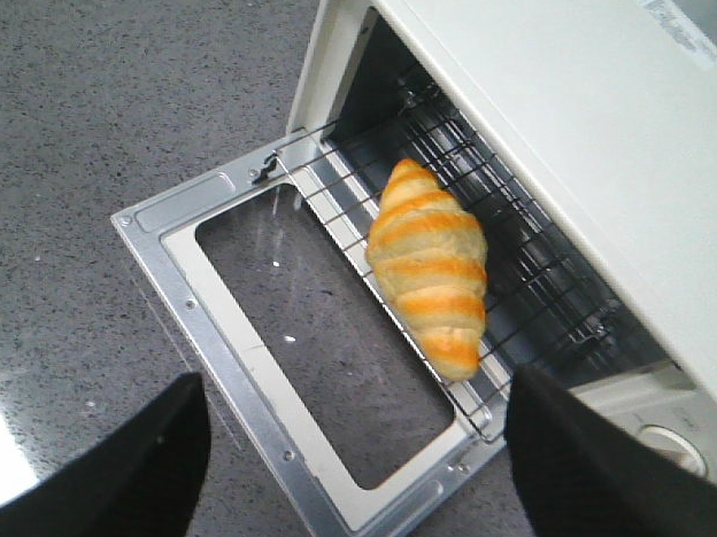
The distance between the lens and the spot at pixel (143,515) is 78 millimeters.
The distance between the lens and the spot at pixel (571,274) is 474 millimeters.
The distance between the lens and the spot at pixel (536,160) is 291 millimeters.
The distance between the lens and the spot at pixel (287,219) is 467 millimeters.
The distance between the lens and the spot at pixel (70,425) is 364 millimeters.
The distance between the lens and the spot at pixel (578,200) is 287 millimeters.
